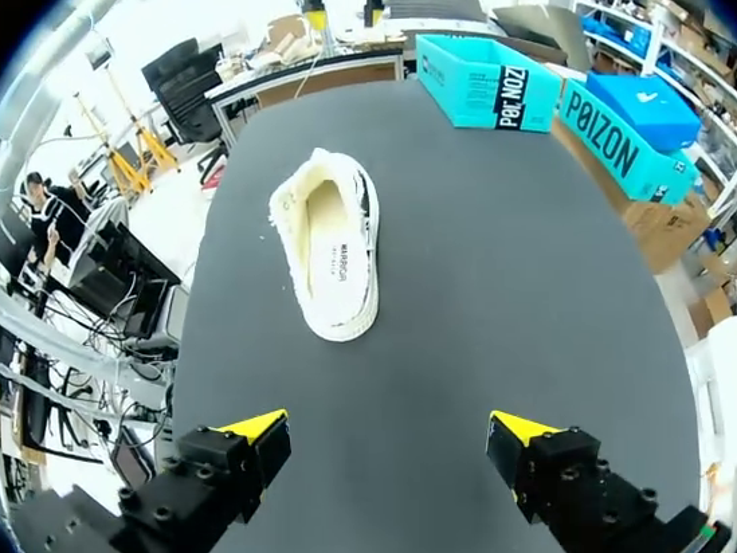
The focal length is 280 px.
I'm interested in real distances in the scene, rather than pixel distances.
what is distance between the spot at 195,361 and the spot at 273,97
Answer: 60.1 inches
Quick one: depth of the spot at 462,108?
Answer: 17.3 inches
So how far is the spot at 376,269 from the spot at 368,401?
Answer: 5.8 inches
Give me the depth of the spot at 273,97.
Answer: 50.6 inches
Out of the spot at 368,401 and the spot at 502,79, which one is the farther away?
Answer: the spot at 502,79
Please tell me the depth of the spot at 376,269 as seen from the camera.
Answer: 12.7 inches
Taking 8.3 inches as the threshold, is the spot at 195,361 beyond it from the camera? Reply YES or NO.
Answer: YES
